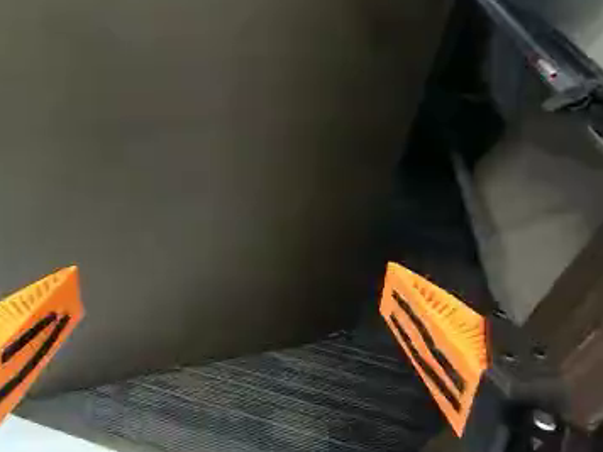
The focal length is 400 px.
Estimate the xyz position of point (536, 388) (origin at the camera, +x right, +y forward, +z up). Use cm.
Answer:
(6.5, 13.4, -4.5)

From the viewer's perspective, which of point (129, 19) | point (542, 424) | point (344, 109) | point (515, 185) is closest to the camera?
point (542, 424)

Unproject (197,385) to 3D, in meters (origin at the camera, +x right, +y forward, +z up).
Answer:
(-0.280, 1.084, -0.420)

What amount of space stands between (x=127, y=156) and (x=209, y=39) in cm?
23.1

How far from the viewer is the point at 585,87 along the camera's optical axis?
873 millimetres

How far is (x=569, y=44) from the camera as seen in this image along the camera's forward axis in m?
1.056

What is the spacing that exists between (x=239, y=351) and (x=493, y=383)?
1.090 meters

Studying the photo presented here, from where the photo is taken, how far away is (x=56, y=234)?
2.206 feet

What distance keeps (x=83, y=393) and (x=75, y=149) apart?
0.740 metres

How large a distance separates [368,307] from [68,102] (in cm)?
106.8

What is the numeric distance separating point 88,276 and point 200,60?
0.499 metres

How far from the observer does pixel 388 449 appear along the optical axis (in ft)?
3.557

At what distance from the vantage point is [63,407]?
981 millimetres

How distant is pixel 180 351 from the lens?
1.063 metres

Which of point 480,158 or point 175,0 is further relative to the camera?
point 480,158

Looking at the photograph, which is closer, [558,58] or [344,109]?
[344,109]

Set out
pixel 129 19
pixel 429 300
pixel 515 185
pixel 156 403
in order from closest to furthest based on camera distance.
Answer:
pixel 429 300 < pixel 129 19 < pixel 156 403 < pixel 515 185

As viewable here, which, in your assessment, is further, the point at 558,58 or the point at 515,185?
the point at 515,185

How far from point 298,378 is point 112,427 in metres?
0.488

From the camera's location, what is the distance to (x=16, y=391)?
0.425 ft

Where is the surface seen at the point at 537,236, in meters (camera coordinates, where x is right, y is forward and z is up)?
(0.662, 1.315, -0.021)

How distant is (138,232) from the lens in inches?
28.95

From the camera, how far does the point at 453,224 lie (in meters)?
1.623
